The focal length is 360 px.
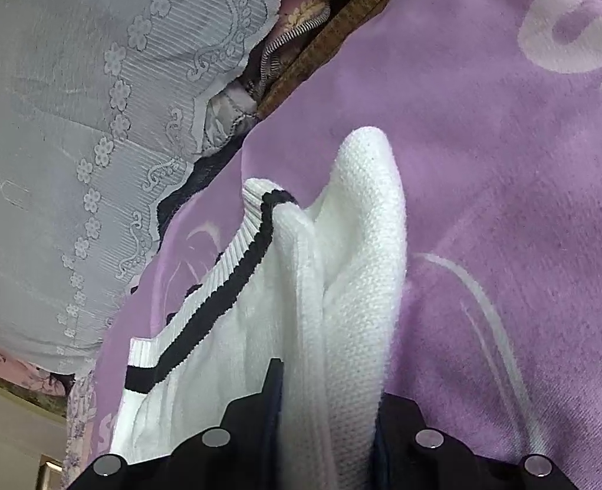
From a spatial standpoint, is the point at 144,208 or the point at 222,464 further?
the point at 144,208

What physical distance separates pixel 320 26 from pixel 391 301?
43.0 centimetres

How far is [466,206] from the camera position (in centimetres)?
10.9

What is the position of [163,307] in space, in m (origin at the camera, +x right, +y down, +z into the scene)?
(-0.159, 0.069, 0.392)

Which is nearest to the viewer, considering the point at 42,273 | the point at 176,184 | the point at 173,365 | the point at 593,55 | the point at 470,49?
the point at 593,55

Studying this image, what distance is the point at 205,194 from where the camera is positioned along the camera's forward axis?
0.419 m

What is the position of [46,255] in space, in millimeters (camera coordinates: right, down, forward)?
(-560, 8, 659)

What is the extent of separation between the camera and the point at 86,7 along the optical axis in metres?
0.358

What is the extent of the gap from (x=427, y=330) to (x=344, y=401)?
0.033 meters

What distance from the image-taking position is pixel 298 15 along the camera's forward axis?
394 millimetres

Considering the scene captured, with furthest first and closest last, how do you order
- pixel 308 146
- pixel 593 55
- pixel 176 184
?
pixel 176 184, pixel 308 146, pixel 593 55

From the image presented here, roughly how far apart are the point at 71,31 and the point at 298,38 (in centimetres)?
33.4

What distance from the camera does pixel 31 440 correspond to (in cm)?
124.1

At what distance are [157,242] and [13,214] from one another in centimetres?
34.7

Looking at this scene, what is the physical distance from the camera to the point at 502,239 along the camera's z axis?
92mm

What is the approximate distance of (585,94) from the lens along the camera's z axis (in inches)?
3.19

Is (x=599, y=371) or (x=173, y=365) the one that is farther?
(x=173, y=365)

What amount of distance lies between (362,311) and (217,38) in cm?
41.5

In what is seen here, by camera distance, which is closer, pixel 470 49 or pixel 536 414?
pixel 536 414

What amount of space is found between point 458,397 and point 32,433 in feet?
6.664

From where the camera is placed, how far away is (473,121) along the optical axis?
0.394 feet

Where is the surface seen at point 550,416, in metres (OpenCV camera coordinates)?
(0.058, 0.039, 0.063)

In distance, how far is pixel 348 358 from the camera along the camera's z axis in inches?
3.99
